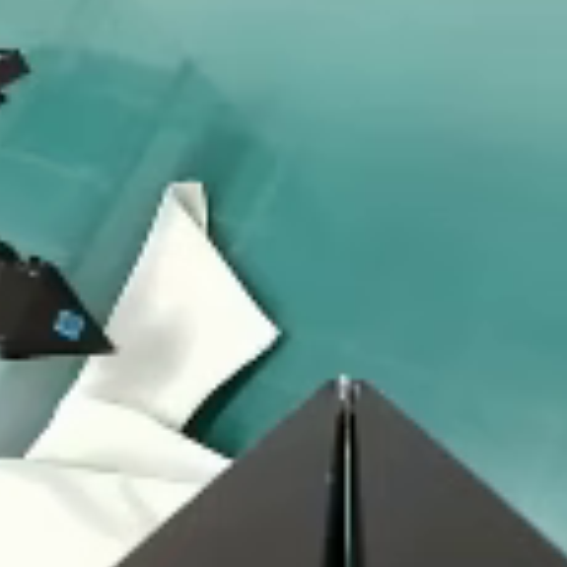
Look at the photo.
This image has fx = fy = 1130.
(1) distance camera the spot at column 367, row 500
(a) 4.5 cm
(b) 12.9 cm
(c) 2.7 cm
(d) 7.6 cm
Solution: b
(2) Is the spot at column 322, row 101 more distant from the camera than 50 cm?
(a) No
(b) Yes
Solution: b
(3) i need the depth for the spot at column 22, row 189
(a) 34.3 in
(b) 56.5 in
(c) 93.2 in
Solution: a
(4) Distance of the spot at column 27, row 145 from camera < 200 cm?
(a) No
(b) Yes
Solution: b
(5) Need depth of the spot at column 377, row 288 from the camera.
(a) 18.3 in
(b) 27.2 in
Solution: b
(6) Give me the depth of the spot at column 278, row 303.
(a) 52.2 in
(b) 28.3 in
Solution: b
